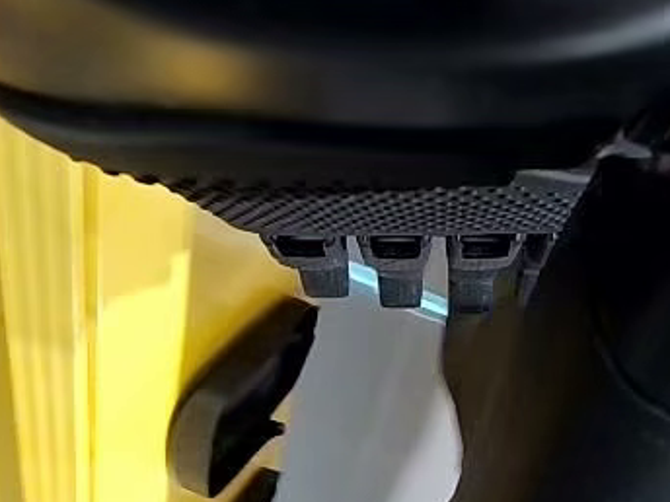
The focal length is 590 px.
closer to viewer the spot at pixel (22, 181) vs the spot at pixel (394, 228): the spot at pixel (394, 228)
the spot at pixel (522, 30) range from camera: 4 cm
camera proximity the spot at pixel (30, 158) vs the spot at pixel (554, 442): the spot at pixel (554, 442)
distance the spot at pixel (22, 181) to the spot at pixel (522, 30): 35 cm
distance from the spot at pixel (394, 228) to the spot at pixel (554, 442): 5 cm
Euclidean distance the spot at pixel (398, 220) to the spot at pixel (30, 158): 29 cm
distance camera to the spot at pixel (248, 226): 10 cm
